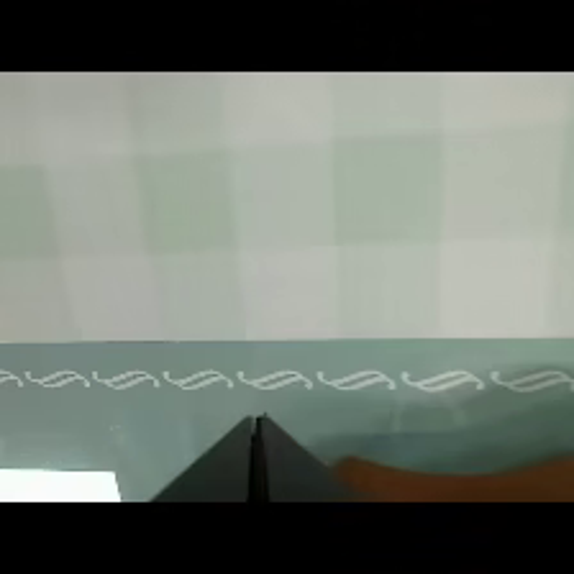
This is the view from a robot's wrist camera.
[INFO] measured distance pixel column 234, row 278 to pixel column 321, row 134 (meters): 0.071
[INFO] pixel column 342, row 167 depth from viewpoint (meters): 0.232
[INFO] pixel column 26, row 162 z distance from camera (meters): 0.257
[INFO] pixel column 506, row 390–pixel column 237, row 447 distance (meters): 0.143
